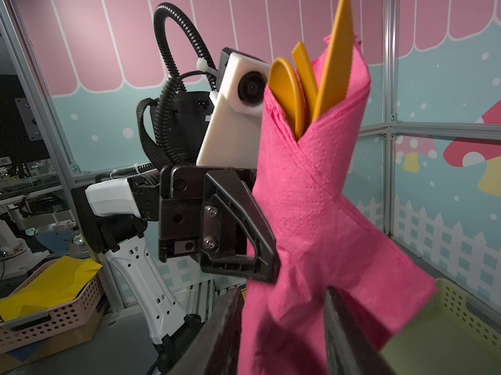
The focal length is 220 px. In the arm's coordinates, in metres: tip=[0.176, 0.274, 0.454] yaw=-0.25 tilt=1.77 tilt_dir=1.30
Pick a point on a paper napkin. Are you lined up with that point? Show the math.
Paper napkin: at (313, 207)
Where the gripper would land if lowered straight down: (279, 303)
Gap right in the image ~ 0.017 m
Gap up in the image ~ -0.002 m
Image right, in the arm's axes = (cos(yaw), sin(yaw)) = (cos(-0.25), sin(-0.25)) = (0.969, -0.247)
Image up, in the arm's axes = (-sin(yaw), cos(yaw)) = (0.247, 0.969)
Move = gap right * image right + gap up * image up = 0.017 * (0.969, -0.247) + (-0.002) * (0.247, 0.969) = (0.016, -0.006) m
Target = tip + move = (0.176, 0.274) + (0.016, -0.006) = (0.192, 0.268) m
Distance to move = sqrt(0.016**2 + (-0.006)**2) = 0.017 m
Lined up (within 0.02 m)? 0.017 < 0.02, so yes
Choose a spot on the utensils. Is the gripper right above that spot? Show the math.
Utensils: at (313, 82)
Where the gripper would land if lowered straight down: (279, 303)
Gap right in the image ~ 0.021 m
Gap up in the image ~ 0.010 m
Image right, in the arm's axes = (cos(yaw), sin(yaw)) = (cos(-0.25), sin(-0.25)) = (0.969, -0.247)
Image up, in the arm's axes = (-sin(yaw), cos(yaw)) = (0.247, 0.969)
Move = gap right * image right + gap up * image up = 0.021 * (0.969, -0.247) + 0.010 * (0.247, 0.969) = (0.023, 0.005) m
Target = tip + move = (0.176, 0.274) + (0.023, 0.005) = (0.199, 0.279) m
Distance to move = sqrt(0.023**2 + 0.005**2) = 0.024 m
Lined up (within 0.02 m)? 0.024 >= 0.02, so no
